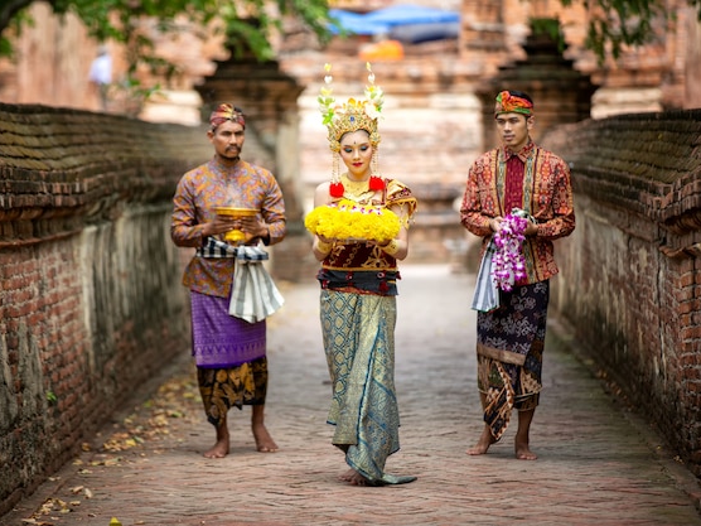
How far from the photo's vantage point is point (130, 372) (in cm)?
1978

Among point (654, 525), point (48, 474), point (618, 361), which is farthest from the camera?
point (618, 361)

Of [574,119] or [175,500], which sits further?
[574,119]

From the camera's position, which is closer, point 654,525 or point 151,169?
point 654,525

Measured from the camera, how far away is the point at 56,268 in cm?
1594

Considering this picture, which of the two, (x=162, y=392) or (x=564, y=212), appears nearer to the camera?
(x=564, y=212)

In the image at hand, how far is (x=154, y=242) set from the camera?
22824mm

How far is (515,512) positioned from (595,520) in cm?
47

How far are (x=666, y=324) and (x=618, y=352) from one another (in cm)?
377

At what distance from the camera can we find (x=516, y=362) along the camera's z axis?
49.0 feet

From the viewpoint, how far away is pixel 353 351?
14.0m

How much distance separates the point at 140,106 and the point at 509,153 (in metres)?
28.6

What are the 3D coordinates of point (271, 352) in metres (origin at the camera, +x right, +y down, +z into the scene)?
(-0.68, 0.77, 24.38)

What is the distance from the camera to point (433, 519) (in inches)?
492

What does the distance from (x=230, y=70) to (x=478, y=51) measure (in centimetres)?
2072

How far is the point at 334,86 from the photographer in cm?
5486

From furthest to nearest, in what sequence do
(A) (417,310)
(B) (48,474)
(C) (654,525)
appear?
(A) (417,310)
(B) (48,474)
(C) (654,525)

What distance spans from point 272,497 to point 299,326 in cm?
1444

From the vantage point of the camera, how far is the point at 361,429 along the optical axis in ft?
44.8

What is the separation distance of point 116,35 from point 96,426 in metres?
16.5

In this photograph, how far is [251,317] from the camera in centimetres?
1557

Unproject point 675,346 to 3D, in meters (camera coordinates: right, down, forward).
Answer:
(1.70, 0.44, 14.83)

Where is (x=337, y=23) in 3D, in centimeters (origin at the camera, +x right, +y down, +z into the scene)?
(-16, -284, 3348)
